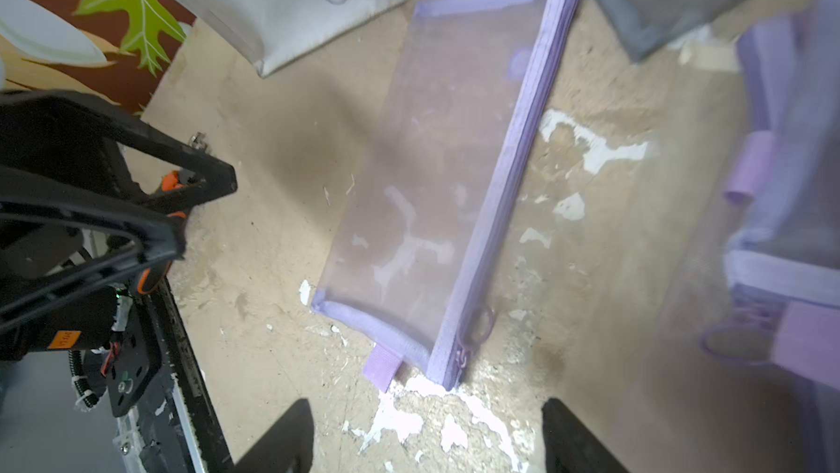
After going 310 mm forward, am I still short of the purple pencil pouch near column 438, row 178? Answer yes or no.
no
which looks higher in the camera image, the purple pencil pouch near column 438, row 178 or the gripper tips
the purple pencil pouch near column 438, row 178
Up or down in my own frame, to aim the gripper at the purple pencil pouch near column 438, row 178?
up
